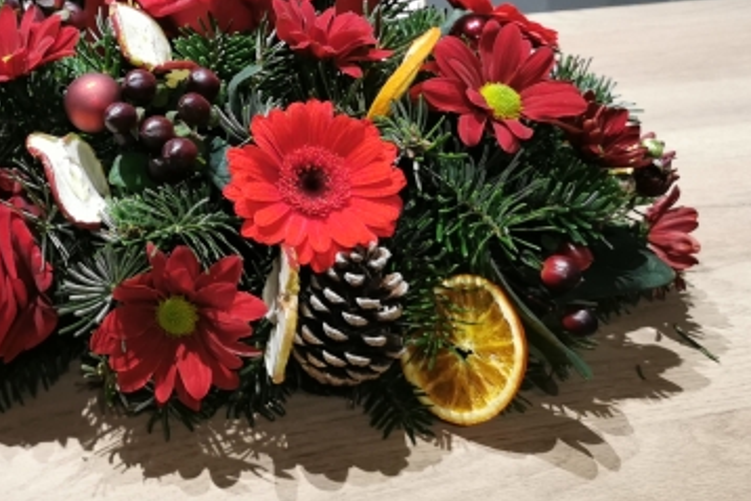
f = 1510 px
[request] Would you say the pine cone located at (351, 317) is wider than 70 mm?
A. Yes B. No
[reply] B.
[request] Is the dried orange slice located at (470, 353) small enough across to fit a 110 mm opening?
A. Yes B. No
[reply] A.
